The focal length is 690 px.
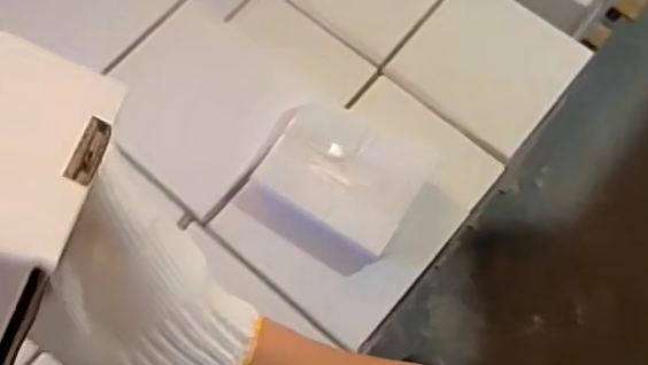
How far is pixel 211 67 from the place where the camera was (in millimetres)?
927

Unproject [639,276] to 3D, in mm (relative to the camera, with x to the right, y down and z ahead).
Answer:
(661, 196, 1440)

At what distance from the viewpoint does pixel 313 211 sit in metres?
0.76

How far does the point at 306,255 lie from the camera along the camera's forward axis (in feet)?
2.56

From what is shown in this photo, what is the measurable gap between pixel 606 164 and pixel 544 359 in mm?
523

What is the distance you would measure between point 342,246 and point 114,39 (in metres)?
0.42

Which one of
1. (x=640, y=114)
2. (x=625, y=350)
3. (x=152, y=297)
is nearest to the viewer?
(x=152, y=297)

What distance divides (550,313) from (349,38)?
29.55 inches

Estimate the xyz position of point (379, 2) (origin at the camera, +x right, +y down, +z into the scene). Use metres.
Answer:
(0.084, -0.272, 1.040)

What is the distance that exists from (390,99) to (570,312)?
70.2 centimetres

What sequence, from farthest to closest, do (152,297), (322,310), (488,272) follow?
(488,272) > (322,310) > (152,297)

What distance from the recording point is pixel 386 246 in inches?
29.81

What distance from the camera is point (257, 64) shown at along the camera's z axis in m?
0.96

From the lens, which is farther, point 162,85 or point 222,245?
point 162,85

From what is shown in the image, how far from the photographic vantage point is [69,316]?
338 millimetres

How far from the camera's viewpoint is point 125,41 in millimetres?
902

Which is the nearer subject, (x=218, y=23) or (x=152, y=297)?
(x=152, y=297)

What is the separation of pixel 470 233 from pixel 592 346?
1.042 ft

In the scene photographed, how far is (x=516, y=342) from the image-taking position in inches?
54.92

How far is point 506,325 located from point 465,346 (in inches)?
3.68

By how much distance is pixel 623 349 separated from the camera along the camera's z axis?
4.298ft

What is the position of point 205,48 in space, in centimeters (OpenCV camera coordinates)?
(-16.2, -18.2, 93.4)
